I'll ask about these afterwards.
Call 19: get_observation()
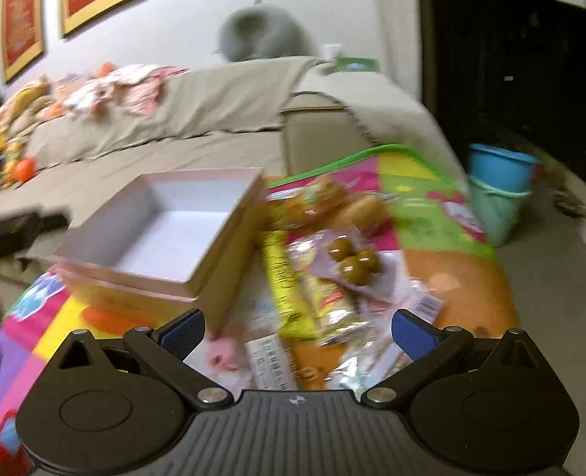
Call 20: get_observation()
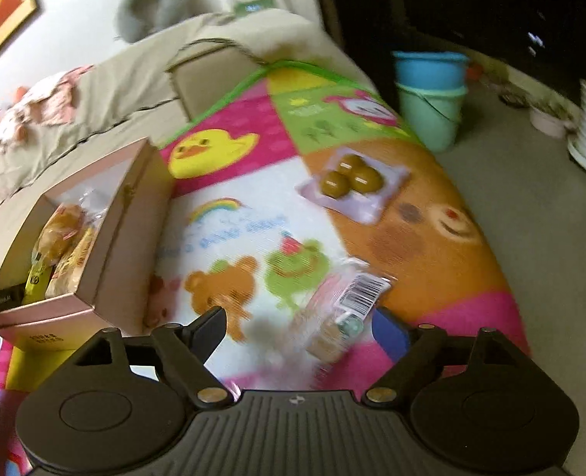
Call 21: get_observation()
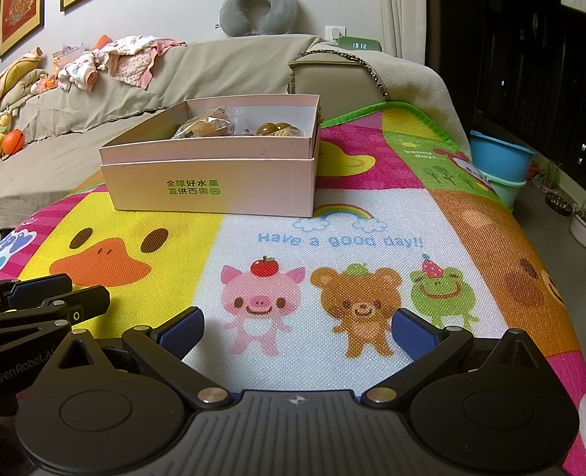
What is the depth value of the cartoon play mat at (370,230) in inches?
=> 8.6
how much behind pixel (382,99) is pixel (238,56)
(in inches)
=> 19.6
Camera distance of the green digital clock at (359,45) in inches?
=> 32.6
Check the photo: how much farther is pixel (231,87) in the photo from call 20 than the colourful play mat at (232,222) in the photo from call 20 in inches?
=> 6.4
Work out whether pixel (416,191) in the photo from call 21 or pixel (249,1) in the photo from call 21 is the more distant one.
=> pixel (249,1) in the photo from call 21
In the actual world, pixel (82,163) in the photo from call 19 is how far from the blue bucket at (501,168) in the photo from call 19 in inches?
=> 70.5
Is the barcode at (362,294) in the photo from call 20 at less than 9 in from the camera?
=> Yes
